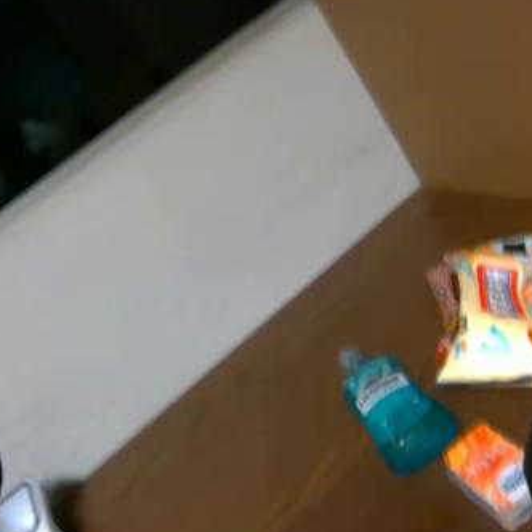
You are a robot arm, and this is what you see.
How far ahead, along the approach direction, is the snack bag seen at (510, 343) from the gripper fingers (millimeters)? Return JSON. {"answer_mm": 336}
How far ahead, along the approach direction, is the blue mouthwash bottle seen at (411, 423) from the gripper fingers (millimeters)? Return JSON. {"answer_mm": 321}
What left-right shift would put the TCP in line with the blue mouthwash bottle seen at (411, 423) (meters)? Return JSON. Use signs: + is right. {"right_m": 0.150}
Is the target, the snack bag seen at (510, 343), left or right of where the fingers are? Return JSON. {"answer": "right"}
